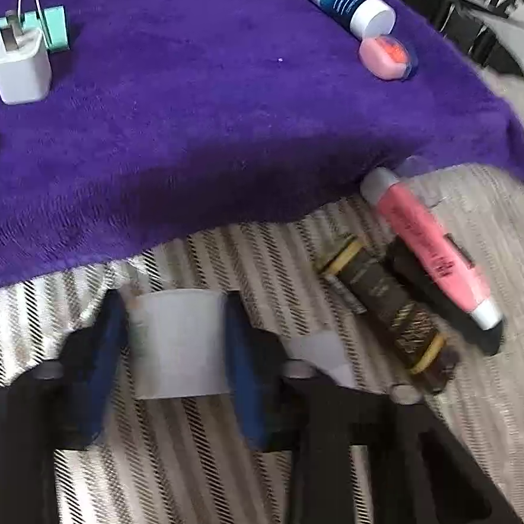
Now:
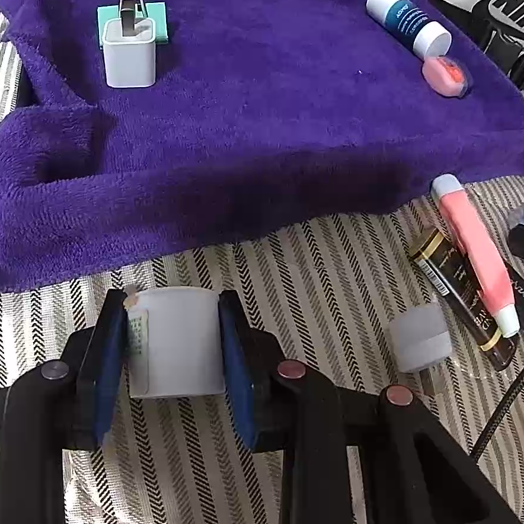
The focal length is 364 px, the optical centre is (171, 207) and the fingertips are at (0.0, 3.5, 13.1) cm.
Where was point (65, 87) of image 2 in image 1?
out of view
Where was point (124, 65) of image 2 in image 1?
[12, 81]
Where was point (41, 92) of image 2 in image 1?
out of view
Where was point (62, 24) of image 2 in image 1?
out of view
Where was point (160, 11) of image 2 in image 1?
[59, 16]
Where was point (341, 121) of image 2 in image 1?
[246, 116]
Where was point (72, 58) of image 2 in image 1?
out of view
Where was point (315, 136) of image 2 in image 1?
[211, 135]
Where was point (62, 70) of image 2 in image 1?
out of view
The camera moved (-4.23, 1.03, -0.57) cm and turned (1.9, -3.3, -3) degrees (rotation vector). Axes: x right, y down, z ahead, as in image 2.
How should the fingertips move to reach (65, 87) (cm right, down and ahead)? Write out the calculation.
In image 1: out of view, so can't triangulate
Depth ≈ 14.9 cm
Right of the camera ≈ -4.7 cm
Down from the camera ≈ -5.3 cm
Offset = (right, down, depth) - fingertips = (-4.7, -5.3, 14.9) - (0.0, 3.5, 13.1) = (-4.7, -8.8, 1.8) cm
Is that point where the fingertips would close? no
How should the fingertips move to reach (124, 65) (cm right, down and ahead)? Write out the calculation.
In image 1: (12, 81)
Lens distortion: too large to triangulate
Depth ≈ 16.9 cm
Right of the camera ≈ -2.3 cm
Down from the camera ≈ -7.0 cm
Offset = (right, down, depth) - fingertips = (-2.3, -7.0, 16.9) - (0.0, 3.5, 13.1) = (-2.3, -10.5, 3.8) cm
Is that point where the fingertips would close? no
